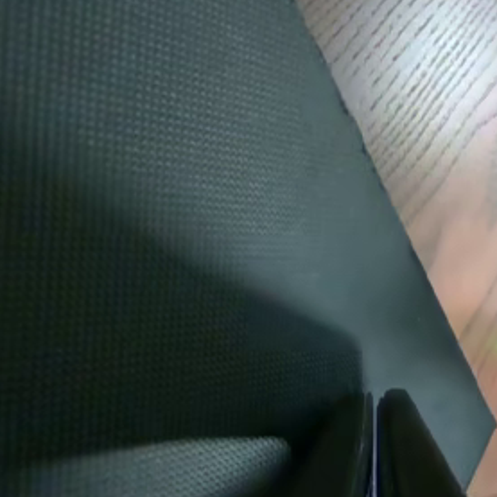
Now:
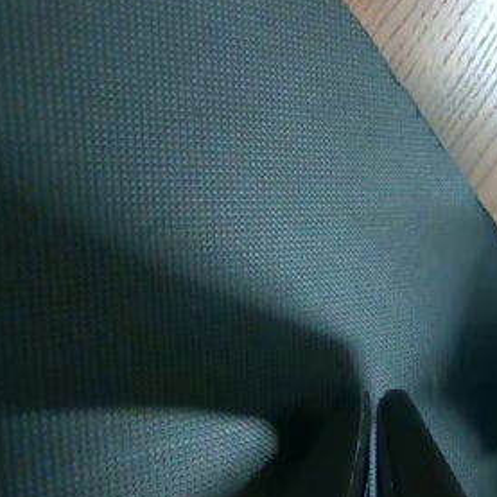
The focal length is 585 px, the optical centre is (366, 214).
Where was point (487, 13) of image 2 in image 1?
[420, 61]
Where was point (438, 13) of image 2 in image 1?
[371, 55]
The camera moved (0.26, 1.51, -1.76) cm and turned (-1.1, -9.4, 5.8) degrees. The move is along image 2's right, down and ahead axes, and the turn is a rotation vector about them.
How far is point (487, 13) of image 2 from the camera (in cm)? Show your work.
Match in image 1: (420, 61)
Lens distortion: small
Without the rotation = (420, 61) rotated by (1.1, 9.4, -5.8) degrees = (502, 35)
Parallax in y = 35 − 13 = 22 px
Pixels from centre = 35 − 214 = -179 px
Depth = (focal length × move down − pixels from centre × move ahead) / parallax = (585 × 1.51 − (-179) × (-1.76)) / 22 = (883.35 − 315.04) / 22 = 568.31 / 22 = 25.8 cm
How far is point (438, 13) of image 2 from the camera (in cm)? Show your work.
Match in image 1: (371, 55)
Lens distortion: small
Without the rotation = (371, 55) rotated by (1.1, 9.4, -5.8) degrees = (451, 36)
Parallax in y = 36 − 13 = 23 px
Pixels from centre = 36 − 214 = -178 px
Depth = (focal length × move down − pixels from centre × move ahead) / parallax = (585 × 1.51 − (-178) × (-1.76)) / 23 = (883.35 − 313.28) / 23 = 570.07 / 23 = 24.8 cm
